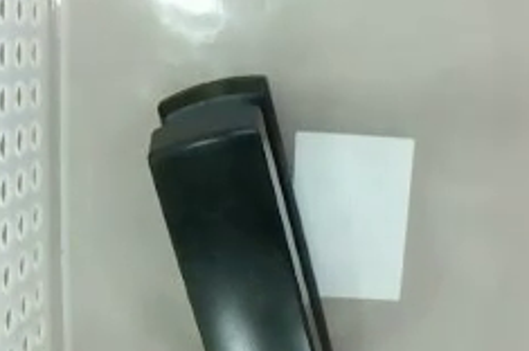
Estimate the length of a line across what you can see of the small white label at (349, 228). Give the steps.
True span ≈ 5.1 cm
Opposite edges: (346, 299), (355, 132)
Apparent span = sqrt((355 - 346)^2 + (299 - 132)^2) = 167 px
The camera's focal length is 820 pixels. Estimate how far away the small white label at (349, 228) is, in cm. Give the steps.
Depth = focal length * true span / apparent span = 820 * 5.1 / 167 = 25.0 cm
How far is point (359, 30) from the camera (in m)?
0.23
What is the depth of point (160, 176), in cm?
19.0
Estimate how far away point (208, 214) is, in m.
0.19
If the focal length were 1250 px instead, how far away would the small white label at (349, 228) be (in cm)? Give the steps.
Depth = focal length * true span / apparent span = 1250 * 5.1 / 167 = 38.2 cm
